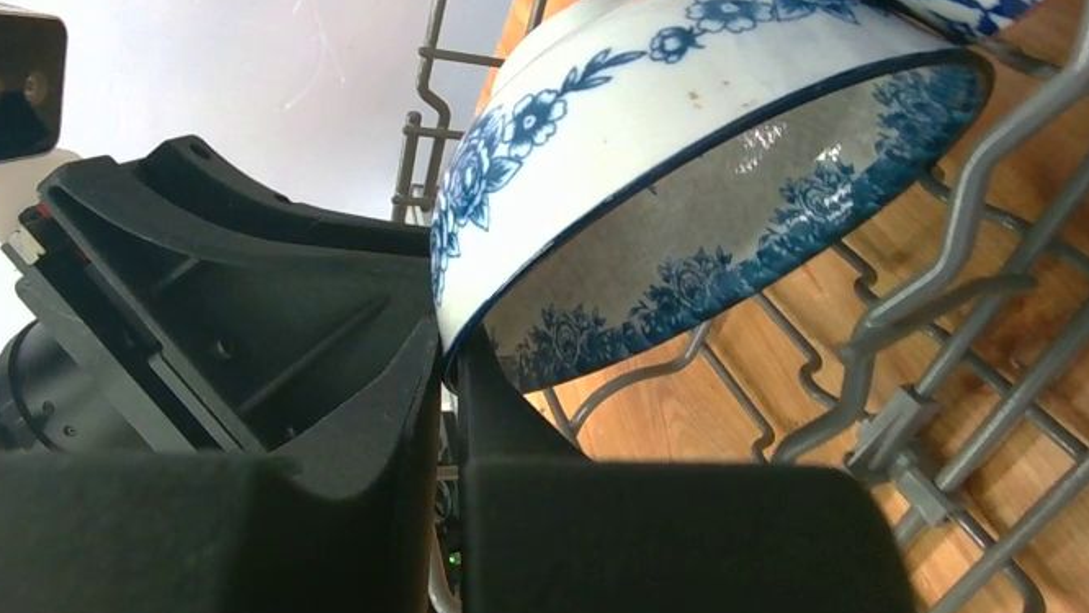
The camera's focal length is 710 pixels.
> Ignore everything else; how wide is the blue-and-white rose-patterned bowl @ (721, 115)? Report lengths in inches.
3.3 in.
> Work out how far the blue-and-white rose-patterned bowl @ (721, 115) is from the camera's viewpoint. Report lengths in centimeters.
9.4 cm.
